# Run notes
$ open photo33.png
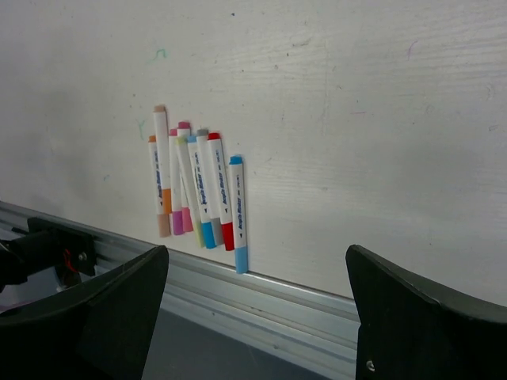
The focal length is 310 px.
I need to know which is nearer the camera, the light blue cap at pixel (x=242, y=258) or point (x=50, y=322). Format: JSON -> {"estimate": "point (x=50, y=322)"}
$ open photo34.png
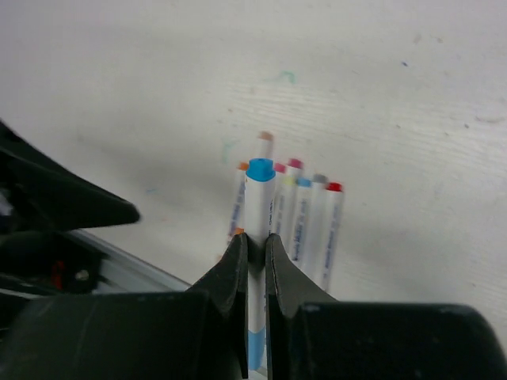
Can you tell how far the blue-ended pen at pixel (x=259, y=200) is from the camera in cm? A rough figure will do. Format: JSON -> {"estimate_cm": 13}
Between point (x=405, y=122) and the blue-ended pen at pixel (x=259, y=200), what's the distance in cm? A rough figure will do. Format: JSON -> {"estimate_cm": 17}
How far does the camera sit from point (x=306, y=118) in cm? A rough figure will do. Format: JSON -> {"estimate_cm": 27}
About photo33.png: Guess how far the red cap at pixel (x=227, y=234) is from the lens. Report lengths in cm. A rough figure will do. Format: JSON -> {"estimate_cm": 33}
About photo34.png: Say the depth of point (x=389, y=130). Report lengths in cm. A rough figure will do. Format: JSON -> {"estimate_cm": 24}
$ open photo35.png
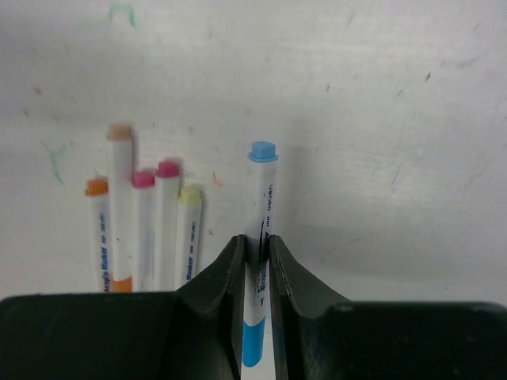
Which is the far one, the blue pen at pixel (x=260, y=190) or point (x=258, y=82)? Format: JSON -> {"estimate": "point (x=258, y=82)"}
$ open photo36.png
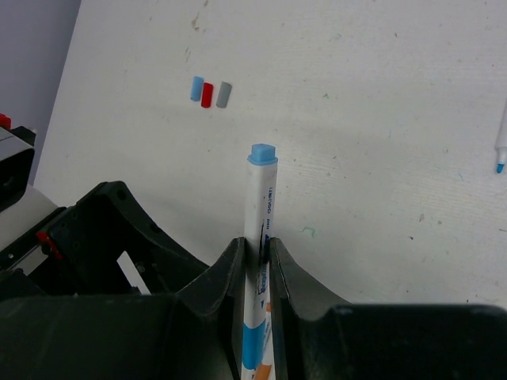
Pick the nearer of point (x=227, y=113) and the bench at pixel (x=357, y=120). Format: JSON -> {"estimate": "bench at pixel (x=357, y=120)"}
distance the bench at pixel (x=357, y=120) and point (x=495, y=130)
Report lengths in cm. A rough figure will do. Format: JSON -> {"estimate_cm": 12}
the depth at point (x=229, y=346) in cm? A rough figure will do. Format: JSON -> {"estimate_cm": 7}
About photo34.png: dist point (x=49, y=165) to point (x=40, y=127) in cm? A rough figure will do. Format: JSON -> {"estimate_cm": 35}
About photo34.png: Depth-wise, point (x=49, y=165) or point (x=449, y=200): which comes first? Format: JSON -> {"estimate": "point (x=49, y=165)"}
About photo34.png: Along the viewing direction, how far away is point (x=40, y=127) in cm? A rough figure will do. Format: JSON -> {"estimate_cm": 44}
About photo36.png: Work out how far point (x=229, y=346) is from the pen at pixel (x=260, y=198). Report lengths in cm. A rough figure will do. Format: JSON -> {"estimate_cm": 7}
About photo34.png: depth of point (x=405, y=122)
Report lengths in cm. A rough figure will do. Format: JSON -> {"estimate_cm": 24}
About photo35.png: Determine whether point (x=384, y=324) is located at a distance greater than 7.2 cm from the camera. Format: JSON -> {"estimate": false}
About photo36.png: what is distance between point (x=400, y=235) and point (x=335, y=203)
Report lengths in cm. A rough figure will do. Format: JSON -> {"estimate_cm": 7}
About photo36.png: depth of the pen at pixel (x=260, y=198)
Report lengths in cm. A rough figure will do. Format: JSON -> {"estimate_cm": 13}
